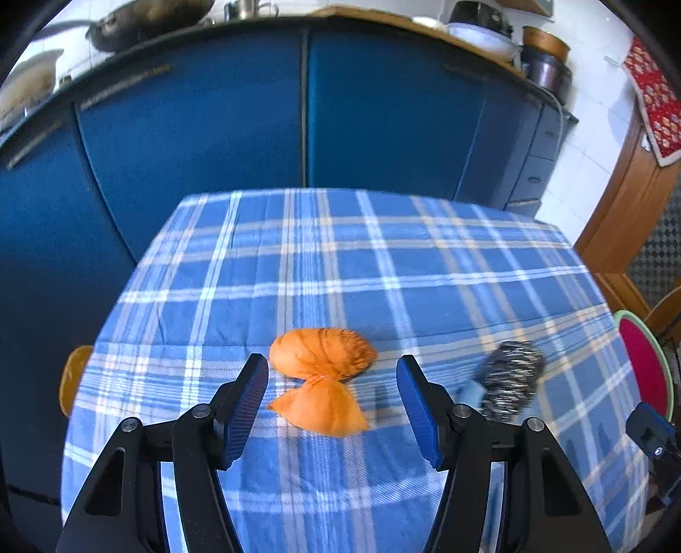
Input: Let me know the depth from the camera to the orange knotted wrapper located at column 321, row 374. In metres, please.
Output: In camera coordinates, the orange knotted wrapper located at column 321, row 374 has a depth of 0.142 m.
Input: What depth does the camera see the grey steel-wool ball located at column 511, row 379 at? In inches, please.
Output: Measured from the camera, the grey steel-wool ball located at column 511, row 379 is 4.8 in away.
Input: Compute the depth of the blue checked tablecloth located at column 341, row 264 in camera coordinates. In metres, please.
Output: The blue checked tablecloth located at column 341, row 264 lies at roughly 0.225 m from the camera.
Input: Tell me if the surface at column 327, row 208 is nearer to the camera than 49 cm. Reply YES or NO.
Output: YES
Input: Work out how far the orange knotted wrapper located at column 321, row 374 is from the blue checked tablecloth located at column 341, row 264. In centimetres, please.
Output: The distance of the orange knotted wrapper located at column 321, row 374 from the blue checked tablecloth located at column 341, row 264 is about 10.9 cm.
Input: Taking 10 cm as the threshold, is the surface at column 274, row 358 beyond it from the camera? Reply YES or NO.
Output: YES
